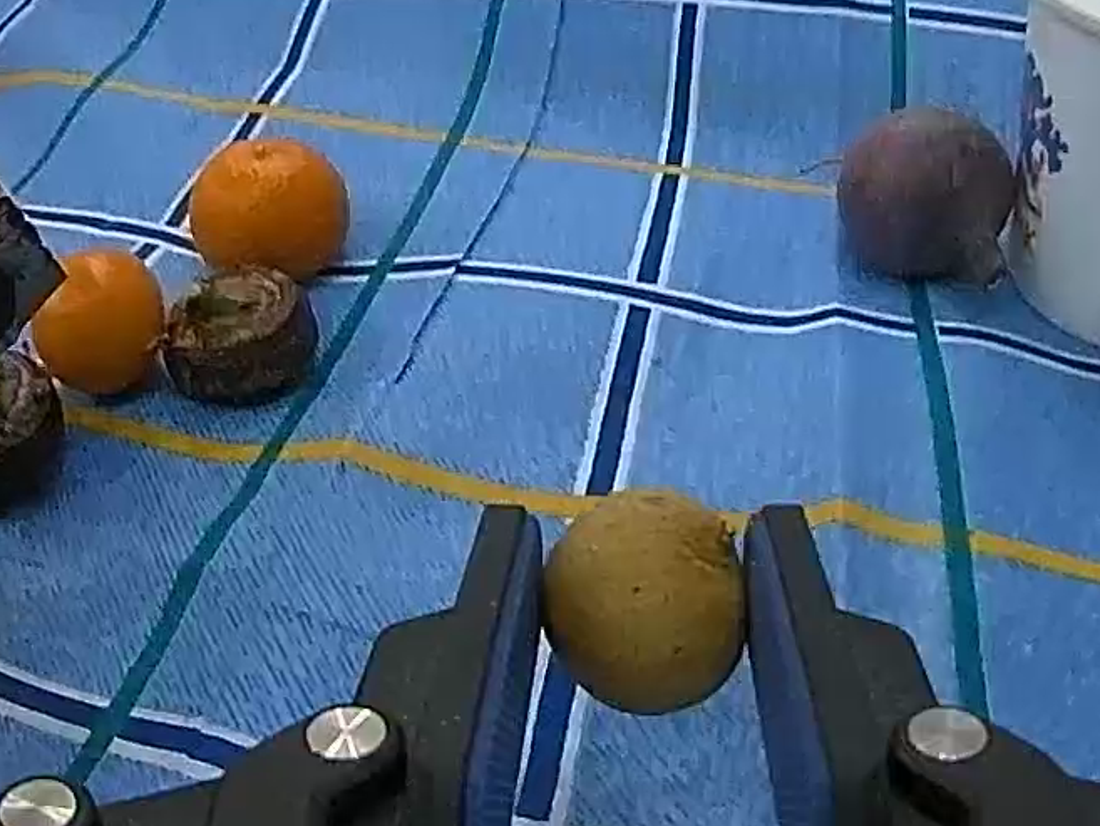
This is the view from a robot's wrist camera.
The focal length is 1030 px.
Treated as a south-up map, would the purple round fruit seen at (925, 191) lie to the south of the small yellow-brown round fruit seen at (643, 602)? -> yes
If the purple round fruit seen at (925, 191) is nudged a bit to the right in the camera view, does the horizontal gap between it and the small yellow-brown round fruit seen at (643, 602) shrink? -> no
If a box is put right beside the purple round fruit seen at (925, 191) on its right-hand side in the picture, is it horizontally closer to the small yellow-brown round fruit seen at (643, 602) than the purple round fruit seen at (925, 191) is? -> no
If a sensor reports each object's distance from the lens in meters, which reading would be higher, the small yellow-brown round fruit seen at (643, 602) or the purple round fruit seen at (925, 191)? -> the purple round fruit
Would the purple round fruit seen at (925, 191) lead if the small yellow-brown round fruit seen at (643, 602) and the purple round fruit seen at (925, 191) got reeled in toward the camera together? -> no
